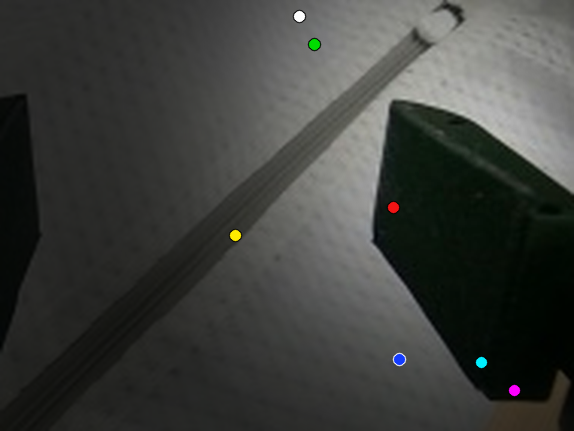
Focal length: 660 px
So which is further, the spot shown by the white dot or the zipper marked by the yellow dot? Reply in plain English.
I'd go with the spot shown by the white dot.

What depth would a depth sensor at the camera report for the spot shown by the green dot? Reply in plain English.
Approximately 22.7cm.

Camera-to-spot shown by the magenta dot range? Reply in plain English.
About 9.2cm from the camera.

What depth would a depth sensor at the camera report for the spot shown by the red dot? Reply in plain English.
It's about 11.4cm away.

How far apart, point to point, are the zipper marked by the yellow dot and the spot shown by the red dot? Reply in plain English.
They're about 7.7cm apart.

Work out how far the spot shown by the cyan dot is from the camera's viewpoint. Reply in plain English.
Approximately 9.2cm.

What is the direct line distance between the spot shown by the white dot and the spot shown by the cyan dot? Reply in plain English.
~16.4cm

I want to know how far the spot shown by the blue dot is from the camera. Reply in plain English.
Somewhere near 19.1cm.

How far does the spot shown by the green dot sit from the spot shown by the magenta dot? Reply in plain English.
Close to 15.8cm.

